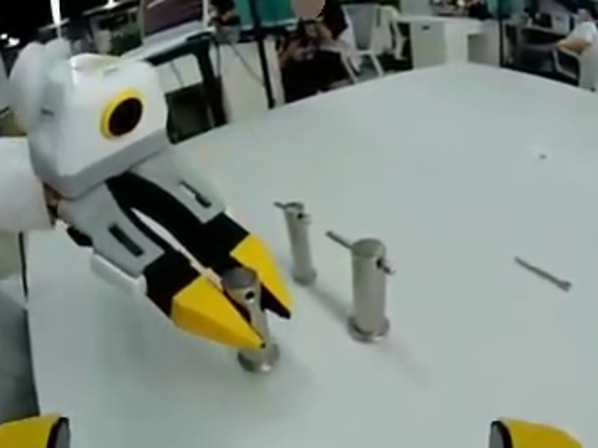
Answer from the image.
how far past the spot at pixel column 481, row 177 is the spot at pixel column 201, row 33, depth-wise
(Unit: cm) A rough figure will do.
26 centimeters
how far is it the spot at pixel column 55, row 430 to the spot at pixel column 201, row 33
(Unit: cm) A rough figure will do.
73 centimeters
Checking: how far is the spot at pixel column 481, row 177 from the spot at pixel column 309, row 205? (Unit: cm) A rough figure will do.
20 centimeters
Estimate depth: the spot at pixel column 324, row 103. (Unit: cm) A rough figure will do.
71 centimeters
